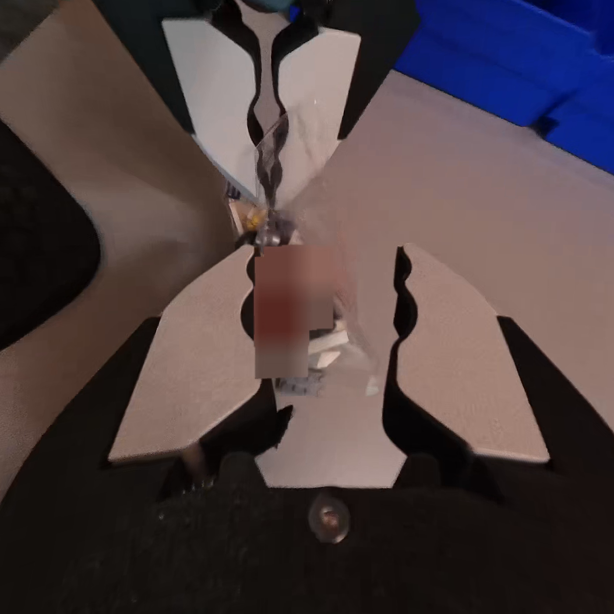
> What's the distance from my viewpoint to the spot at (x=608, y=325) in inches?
11.8 inches
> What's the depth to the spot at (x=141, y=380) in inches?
3.1 inches
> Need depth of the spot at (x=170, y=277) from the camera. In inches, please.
9.9 inches
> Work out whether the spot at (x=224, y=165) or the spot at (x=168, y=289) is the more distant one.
the spot at (x=168, y=289)
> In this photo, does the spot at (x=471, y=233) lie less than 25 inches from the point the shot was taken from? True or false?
true
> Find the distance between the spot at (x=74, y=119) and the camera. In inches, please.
10.4 inches
